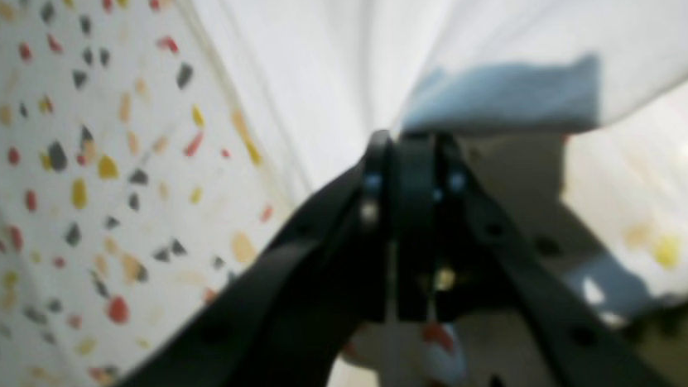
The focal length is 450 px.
Input: What's the depth to pixel (664, 73)?
Output: Pixel (664, 73) appears at a camera distance of 0.095 metres.
Input: Depth check: is pixel (617, 279) in front of pixel (129, 191) from the camera's point of view?
Output: yes
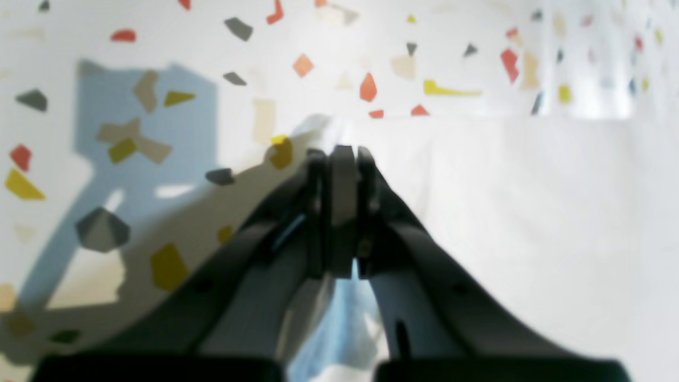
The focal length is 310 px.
Input: What's the depth to pixel (520, 84)?
Output: Pixel (520, 84) appears at a camera distance of 0.129 metres.
Input: Depth check: is pixel (562, 296) in front of pixel (21, 201) from the camera's point of view?
Output: no
